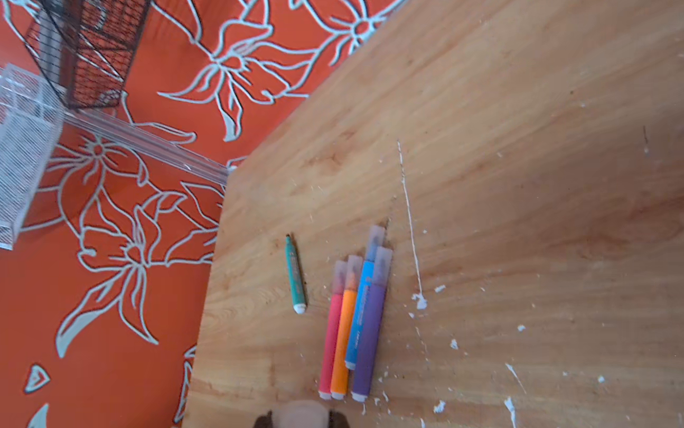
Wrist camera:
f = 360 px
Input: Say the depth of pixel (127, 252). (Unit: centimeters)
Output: 70.1 cm.
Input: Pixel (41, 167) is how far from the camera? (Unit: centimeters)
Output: Roughly 55.2 cm from the viewpoint.
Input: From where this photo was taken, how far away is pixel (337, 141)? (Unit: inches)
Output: Approximately 19.8 in.
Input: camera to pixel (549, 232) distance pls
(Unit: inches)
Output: It's about 10.0 in away.
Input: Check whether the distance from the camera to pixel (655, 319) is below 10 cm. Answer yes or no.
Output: no
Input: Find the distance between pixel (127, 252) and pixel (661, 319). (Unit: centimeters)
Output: Roughly 79.6 cm.
